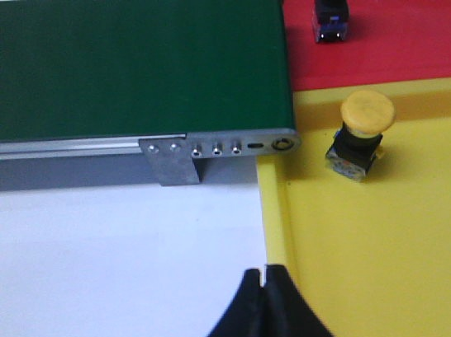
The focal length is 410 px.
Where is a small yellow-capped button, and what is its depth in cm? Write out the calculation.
Position in the image: (367, 110)
Edges: (341, 113), (394, 113)
Span in the image = 394 − 341 = 53 px
Real span ≈ 3.5 cm
Depth = focal length × real span ÷ span in the image = 410 × 3.5 ÷ 53 = 27.1 cm
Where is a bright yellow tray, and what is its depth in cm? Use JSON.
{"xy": [408, 259], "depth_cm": 31.0}
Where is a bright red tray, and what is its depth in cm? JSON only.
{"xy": [401, 40], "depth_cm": 41.8}
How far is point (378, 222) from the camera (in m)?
0.324
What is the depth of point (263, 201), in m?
0.301
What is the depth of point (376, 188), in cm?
33.8
